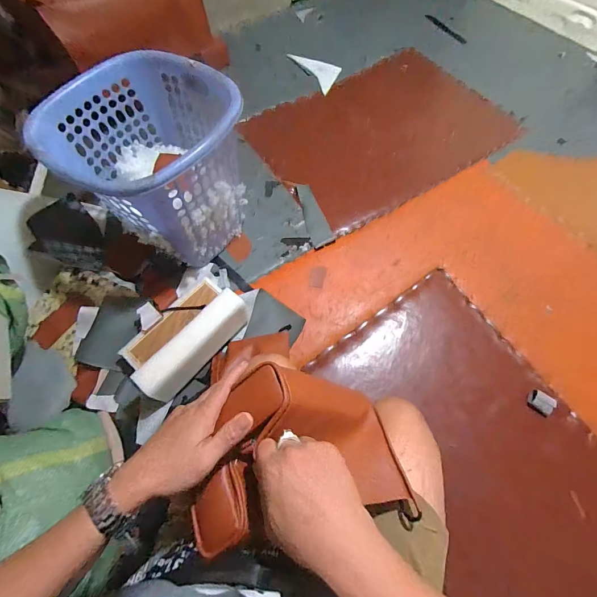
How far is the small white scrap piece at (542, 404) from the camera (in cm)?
79.5
